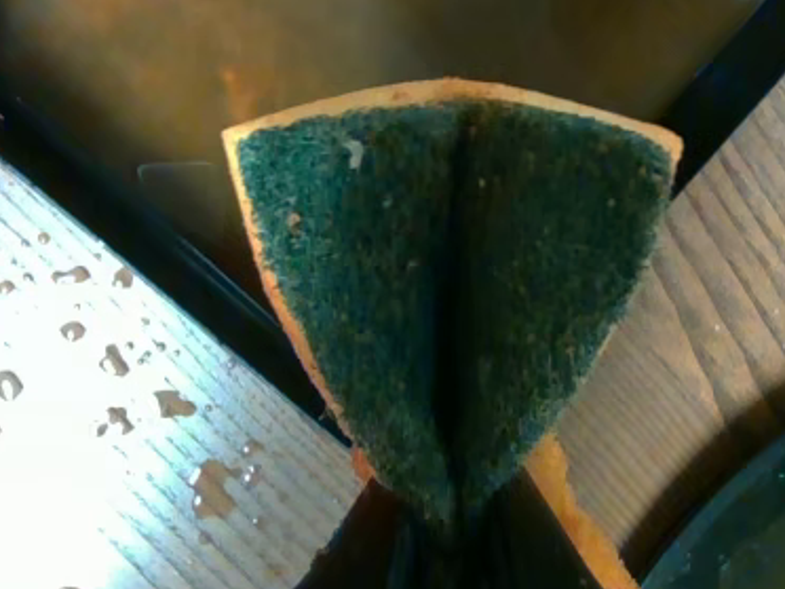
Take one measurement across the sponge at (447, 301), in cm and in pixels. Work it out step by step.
True size ≈ 4.0 cm
Endpoints: (296, 346), (650, 243)
Apparent size = sqrt((650 - 296)^2 + (346 - 243)^2) = 369 px
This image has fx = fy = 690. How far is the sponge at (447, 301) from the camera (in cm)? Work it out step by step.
Distance = focal length * true size / apparent size = 690 * 4.0 / 369 = 7.5 cm
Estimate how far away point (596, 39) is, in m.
0.234
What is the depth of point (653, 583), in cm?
26.0
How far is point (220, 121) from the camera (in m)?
0.208
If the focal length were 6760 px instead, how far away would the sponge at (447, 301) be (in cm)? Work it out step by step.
Distance = focal length * true size / apparent size = 6760 * 4.0 / 369 = 73.3 cm
